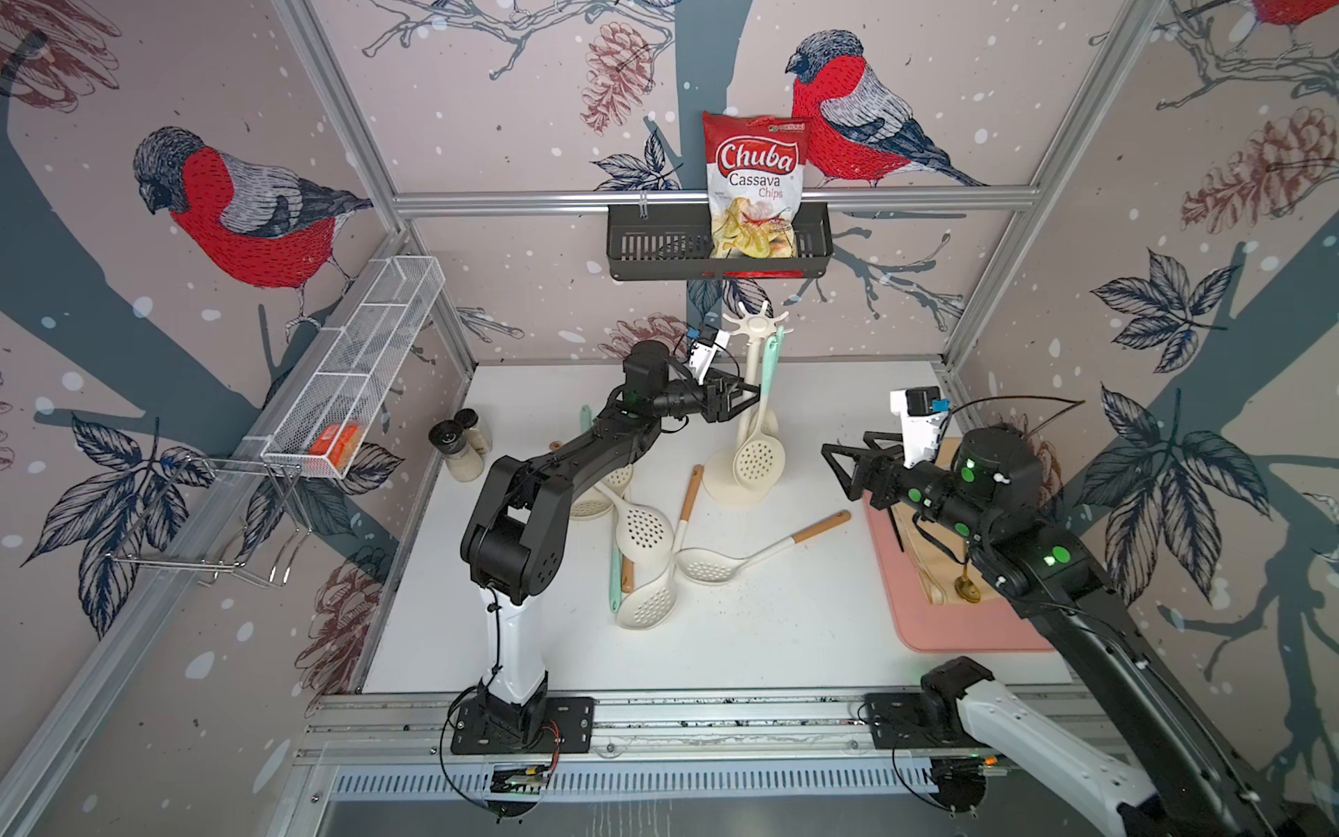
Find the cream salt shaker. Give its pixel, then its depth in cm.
(466, 416), 100.2 cm
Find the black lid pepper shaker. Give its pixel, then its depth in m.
(447, 436), 0.954 m
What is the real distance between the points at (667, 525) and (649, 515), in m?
0.046
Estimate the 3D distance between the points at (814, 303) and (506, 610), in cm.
92.5
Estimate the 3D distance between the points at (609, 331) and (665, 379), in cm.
51.9
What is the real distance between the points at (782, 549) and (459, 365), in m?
0.872
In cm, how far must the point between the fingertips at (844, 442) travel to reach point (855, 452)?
8.4
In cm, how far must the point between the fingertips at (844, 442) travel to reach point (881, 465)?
10.3
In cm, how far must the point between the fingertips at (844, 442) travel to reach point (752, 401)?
16.9
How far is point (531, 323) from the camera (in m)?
1.200
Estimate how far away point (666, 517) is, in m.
0.962
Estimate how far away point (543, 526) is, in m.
0.521
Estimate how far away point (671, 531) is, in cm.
94.4
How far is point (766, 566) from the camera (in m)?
0.911
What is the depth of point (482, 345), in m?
1.233
